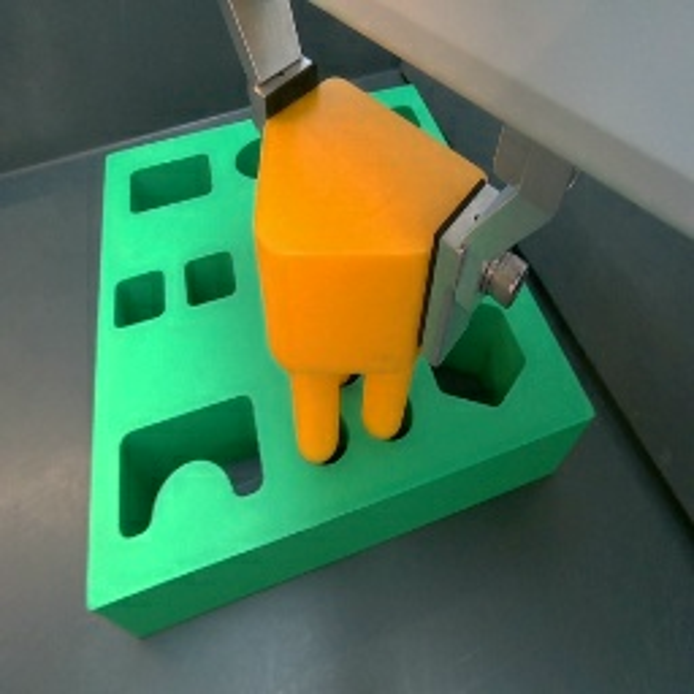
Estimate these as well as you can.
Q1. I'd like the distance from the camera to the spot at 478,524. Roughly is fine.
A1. 225 mm

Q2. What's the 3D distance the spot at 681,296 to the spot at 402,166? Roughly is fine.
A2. 201 mm

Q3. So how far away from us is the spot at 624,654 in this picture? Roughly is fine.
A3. 197 mm

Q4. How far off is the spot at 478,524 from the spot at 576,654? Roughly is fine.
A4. 60 mm

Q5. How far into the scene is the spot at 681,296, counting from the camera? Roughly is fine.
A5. 231 mm

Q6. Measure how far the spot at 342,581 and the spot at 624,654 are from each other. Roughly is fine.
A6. 135 mm

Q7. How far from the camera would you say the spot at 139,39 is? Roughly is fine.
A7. 342 mm

